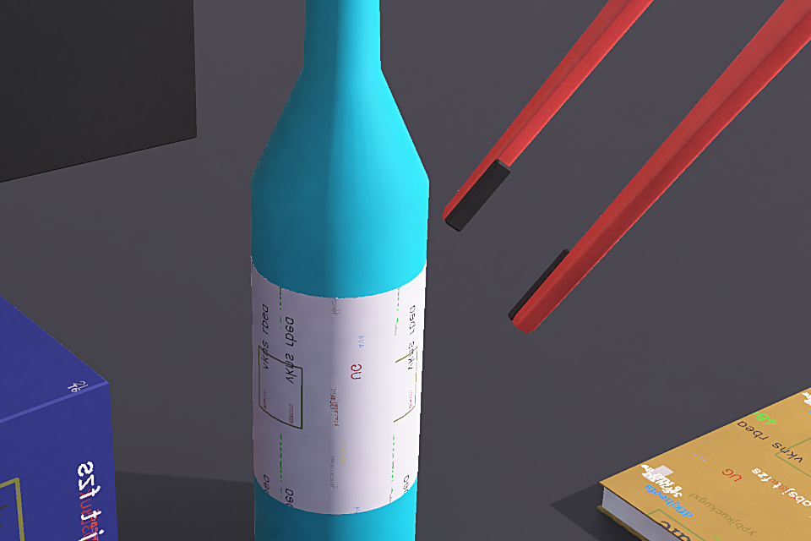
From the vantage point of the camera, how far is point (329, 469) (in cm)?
79.9

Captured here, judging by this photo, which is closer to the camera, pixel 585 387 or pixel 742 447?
pixel 742 447

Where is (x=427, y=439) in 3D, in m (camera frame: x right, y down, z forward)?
(0.011, 0.087, 0.937)

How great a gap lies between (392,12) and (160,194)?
1.258ft

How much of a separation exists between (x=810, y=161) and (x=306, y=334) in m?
0.594

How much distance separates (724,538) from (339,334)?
0.707 ft

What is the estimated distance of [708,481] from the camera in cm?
88.4

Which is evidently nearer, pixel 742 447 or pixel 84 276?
pixel 742 447

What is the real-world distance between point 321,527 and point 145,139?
8.75 inches

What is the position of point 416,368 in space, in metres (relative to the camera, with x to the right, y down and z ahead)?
(0.005, 0.043, 0.802)

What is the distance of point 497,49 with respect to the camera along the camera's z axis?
4.684 ft

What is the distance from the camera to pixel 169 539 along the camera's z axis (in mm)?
856

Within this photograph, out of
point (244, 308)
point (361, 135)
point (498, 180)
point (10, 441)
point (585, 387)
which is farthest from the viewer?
point (244, 308)

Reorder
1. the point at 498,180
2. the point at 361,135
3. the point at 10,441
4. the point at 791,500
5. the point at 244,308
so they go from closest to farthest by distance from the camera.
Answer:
1. the point at 498,180
2. the point at 10,441
3. the point at 361,135
4. the point at 791,500
5. the point at 244,308

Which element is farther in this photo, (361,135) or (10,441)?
(361,135)

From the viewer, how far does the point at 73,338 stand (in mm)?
1016

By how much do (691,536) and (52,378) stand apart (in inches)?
13.38

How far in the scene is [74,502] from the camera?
649 mm

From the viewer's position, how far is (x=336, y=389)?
77.9cm

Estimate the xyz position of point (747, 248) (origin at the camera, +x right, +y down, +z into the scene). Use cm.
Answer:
(21.4, -1.3, 113.8)

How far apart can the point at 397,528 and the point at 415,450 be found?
3.8 centimetres

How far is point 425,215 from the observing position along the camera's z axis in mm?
771

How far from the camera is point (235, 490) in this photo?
892 mm
